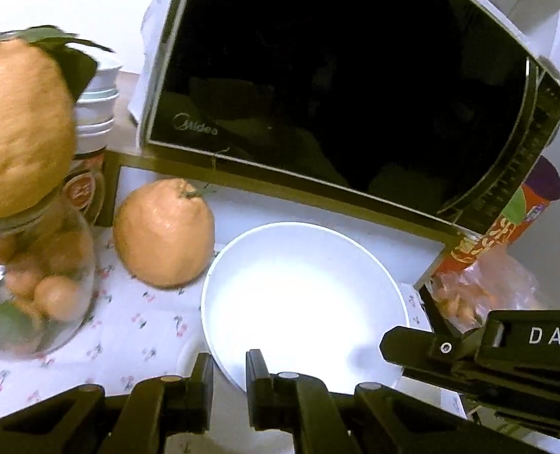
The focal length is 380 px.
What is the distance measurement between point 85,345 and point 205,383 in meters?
0.20

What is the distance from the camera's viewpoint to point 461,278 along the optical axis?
680 millimetres

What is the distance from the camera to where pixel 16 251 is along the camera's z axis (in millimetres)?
204

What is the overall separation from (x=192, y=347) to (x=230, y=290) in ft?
0.44

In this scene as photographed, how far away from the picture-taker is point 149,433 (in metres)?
0.06

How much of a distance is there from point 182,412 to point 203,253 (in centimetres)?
24.5

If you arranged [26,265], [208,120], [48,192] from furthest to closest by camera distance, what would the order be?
[208,120] → [26,265] → [48,192]

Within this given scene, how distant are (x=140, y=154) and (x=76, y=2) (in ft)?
1.06

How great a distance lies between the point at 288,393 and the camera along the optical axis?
9.8cm

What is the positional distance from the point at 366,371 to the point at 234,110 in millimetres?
226

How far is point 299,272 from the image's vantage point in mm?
220

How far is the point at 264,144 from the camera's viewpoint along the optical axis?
0.33 metres

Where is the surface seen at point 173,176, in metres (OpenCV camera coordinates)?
(-0.112, -0.055, 0.385)

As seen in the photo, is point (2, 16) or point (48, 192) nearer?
point (48, 192)

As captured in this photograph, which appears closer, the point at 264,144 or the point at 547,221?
the point at 264,144

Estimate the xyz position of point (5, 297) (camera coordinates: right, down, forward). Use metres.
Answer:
(-0.189, 0.044, 0.204)

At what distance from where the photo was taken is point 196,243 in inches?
12.39

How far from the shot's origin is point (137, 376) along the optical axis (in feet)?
0.84

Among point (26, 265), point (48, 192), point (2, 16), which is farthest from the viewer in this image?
point (2, 16)

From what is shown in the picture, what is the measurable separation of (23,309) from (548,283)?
90.0 centimetres

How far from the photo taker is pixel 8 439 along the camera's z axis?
0.164ft

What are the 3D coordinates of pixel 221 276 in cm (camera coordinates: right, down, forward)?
(-3.0, 2.5, 19.1)

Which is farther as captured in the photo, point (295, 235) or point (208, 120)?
point (208, 120)
